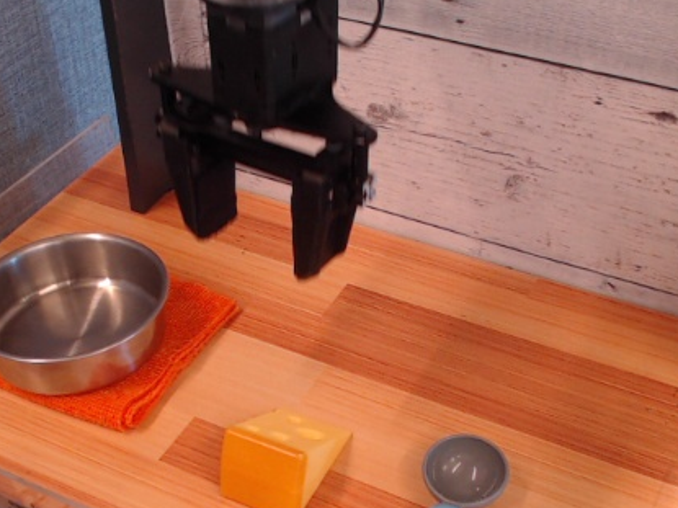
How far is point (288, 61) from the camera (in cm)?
36.2
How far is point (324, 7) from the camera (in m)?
0.368
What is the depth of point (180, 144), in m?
0.396
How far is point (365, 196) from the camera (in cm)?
37.5
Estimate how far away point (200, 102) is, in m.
0.384
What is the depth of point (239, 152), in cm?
39.4
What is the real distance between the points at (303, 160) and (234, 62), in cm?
4.5
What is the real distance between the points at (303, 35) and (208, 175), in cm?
7.7
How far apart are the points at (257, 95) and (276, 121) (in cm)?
1.2
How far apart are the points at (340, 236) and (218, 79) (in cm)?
8.0
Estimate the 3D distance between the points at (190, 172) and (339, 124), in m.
0.072
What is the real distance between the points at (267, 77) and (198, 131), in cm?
5.3
